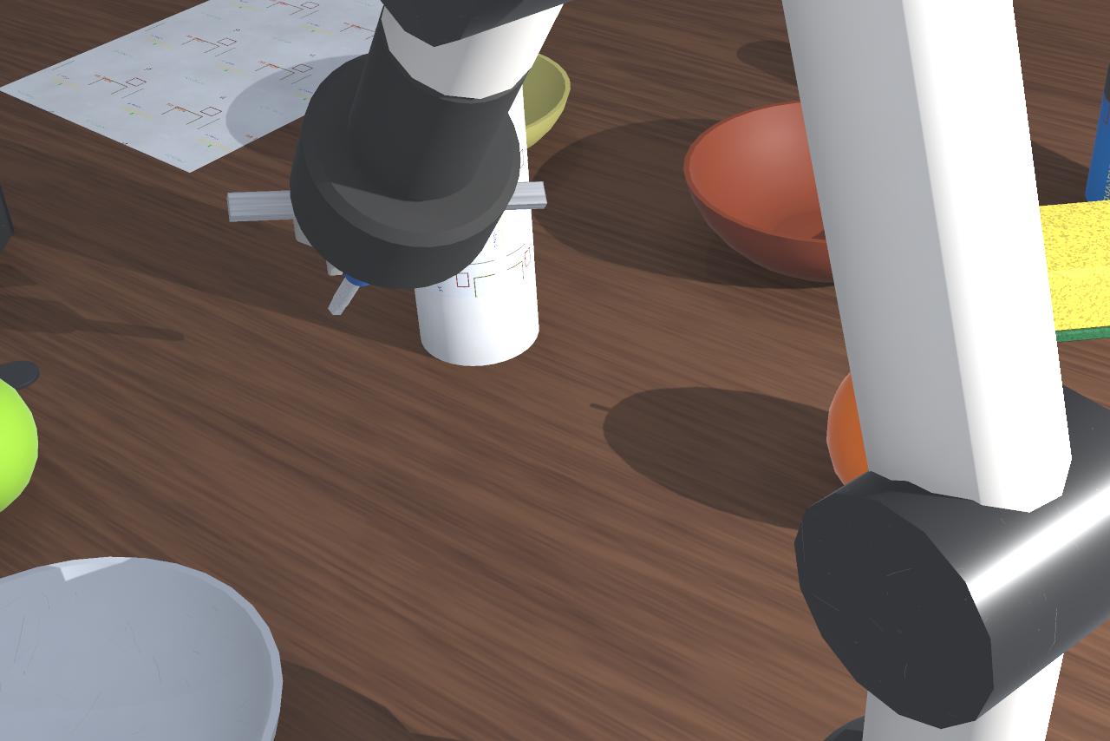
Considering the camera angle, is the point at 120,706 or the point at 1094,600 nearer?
the point at 1094,600

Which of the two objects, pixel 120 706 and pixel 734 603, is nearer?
pixel 120 706

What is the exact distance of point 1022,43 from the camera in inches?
39.15

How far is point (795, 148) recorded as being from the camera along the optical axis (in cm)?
83.7

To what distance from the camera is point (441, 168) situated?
1.689 ft

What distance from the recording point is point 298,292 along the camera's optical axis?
788 millimetres

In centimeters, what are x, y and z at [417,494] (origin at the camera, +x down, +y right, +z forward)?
(5.4, -6.0, 64.9)

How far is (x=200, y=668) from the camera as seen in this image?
0.54m

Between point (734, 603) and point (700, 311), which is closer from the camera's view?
point (734, 603)

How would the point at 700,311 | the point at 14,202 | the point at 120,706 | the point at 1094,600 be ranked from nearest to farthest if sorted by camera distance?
the point at 1094,600 < the point at 120,706 < the point at 700,311 < the point at 14,202

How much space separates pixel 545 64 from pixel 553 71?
0.01 metres

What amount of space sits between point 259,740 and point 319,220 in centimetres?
18.7

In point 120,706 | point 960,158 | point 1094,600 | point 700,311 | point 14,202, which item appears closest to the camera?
point 960,158

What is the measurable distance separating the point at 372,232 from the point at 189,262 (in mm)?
316

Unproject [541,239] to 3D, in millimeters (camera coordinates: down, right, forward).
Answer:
(-73, -7, 820)

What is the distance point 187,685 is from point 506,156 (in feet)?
0.75

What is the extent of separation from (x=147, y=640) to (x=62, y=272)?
0.33 meters

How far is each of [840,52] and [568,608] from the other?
1.021 feet

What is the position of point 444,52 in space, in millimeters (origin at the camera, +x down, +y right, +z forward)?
(-96, -34, 450)

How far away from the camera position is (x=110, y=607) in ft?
1.81

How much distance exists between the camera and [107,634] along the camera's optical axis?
55.2cm

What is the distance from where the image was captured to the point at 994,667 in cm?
35.6

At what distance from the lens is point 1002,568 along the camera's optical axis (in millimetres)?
357
